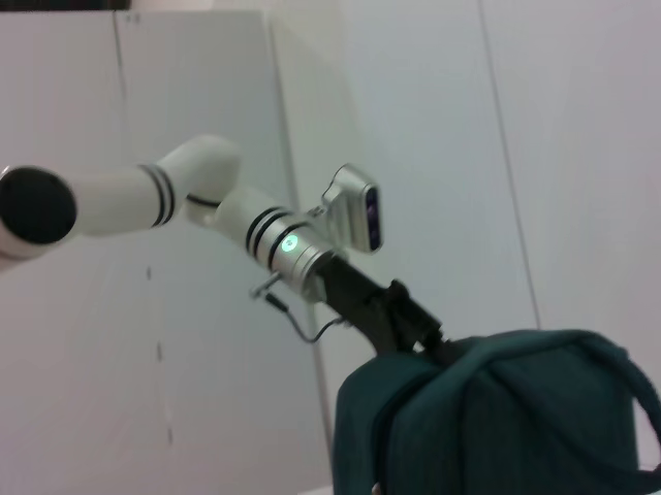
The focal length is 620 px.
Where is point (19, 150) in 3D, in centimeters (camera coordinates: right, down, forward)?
(-69.0, -21.5, 136.9)

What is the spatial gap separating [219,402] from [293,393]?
0.529ft

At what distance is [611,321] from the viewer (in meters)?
0.644

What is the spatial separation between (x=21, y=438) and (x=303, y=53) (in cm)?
97.0

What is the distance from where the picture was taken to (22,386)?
1316 mm

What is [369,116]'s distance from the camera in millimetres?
1014

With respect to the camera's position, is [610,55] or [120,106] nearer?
[610,55]

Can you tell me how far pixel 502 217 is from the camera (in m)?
0.759

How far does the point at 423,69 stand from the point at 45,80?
946mm

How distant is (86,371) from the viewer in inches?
52.73

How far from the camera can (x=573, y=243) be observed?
0.671 meters

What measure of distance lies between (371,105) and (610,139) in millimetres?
460

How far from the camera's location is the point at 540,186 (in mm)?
700

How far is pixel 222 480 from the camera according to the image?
134.0 centimetres

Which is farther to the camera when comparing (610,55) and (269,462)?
(269,462)

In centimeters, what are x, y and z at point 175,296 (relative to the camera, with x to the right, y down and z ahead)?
(-35.8, 10.5, 138.2)

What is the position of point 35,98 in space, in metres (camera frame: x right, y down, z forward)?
(-0.665, -0.333, 1.393)

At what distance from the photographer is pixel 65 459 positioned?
130.6cm

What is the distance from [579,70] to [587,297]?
0.769 ft

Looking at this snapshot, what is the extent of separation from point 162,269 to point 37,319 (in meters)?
0.274

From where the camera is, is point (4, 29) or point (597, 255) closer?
point (597, 255)
